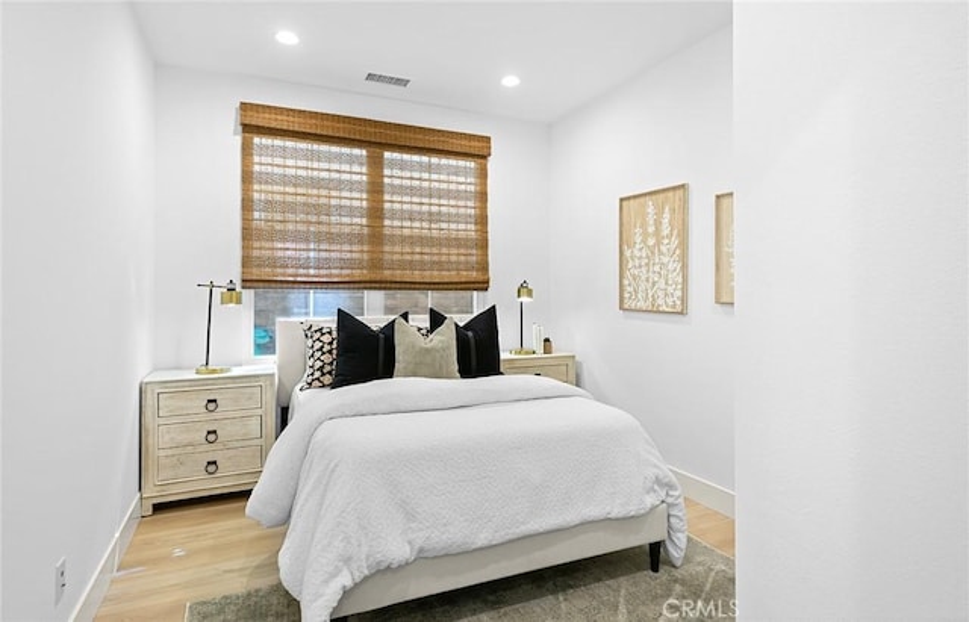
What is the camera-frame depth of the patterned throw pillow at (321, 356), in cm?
340.6
